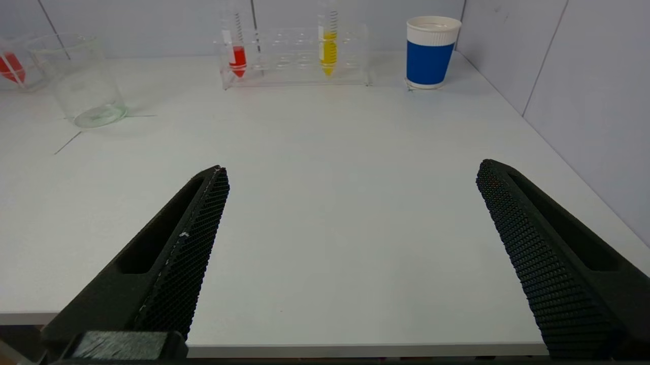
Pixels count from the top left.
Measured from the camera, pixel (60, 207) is 32.0 centimeters away.
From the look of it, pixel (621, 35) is 28.7 centimeters from the camera.
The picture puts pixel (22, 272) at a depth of 26.0 centimeters.
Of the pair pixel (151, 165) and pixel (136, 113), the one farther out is pixel (136, 113).
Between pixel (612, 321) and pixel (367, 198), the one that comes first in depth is pixel (612, 321).
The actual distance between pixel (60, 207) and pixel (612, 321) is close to 40.7 centimeters.
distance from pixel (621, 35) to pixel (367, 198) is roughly 26.3 centimeters
